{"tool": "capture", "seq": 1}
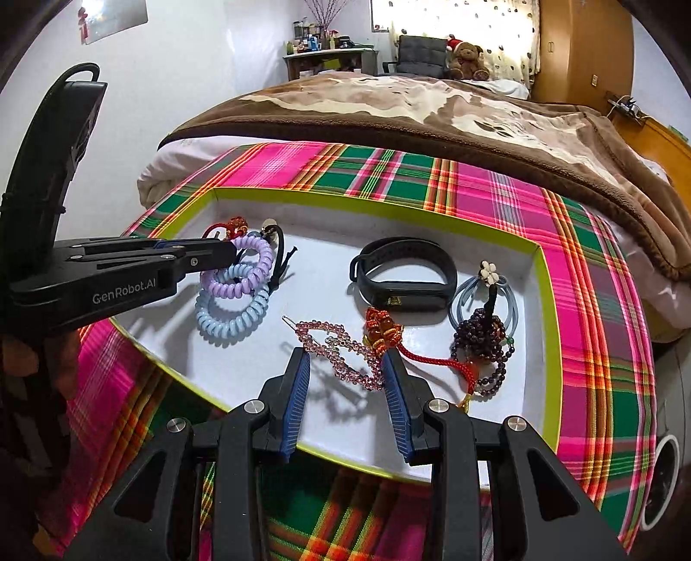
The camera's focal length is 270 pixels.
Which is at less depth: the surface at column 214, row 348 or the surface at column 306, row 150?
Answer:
The surface at column 214, row 348.
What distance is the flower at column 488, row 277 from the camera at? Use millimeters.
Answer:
152 millimeters.
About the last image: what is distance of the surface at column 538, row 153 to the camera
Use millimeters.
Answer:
446 millimeters.
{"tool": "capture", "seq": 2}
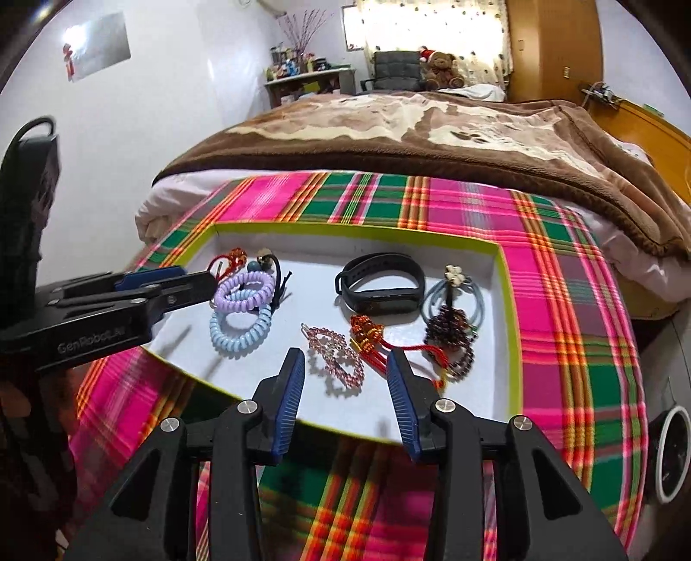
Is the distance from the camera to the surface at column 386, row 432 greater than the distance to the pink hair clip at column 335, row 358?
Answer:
Nope.
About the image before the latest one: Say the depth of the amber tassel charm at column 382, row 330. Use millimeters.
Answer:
138 millimeters.
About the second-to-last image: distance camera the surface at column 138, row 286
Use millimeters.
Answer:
84 millimeters.
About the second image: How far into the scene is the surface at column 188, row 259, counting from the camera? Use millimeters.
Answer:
232 millimeters.
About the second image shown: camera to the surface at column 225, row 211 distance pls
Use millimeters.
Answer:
339 millimeters.
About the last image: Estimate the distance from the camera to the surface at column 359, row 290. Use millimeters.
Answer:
206 millimeters.
